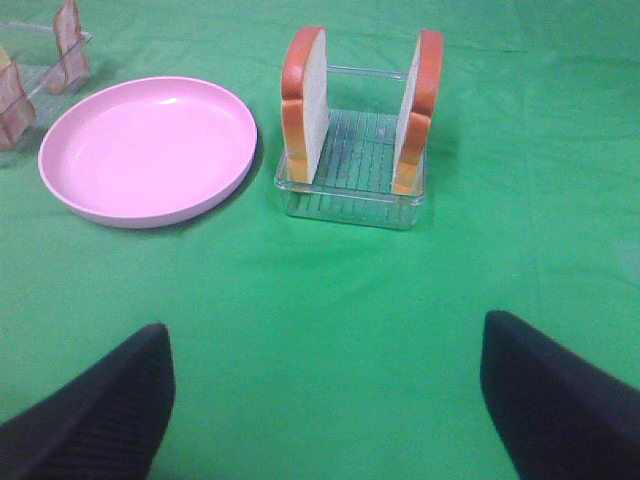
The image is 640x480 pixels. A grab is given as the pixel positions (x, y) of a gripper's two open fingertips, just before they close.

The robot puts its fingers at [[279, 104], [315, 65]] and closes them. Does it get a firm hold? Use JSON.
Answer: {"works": false, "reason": "finger_hits_object"}

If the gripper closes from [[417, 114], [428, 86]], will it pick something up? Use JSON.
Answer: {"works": false, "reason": "finger_hits_object"}

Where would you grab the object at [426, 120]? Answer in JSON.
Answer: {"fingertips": [[393, 109], [449, 112]]}

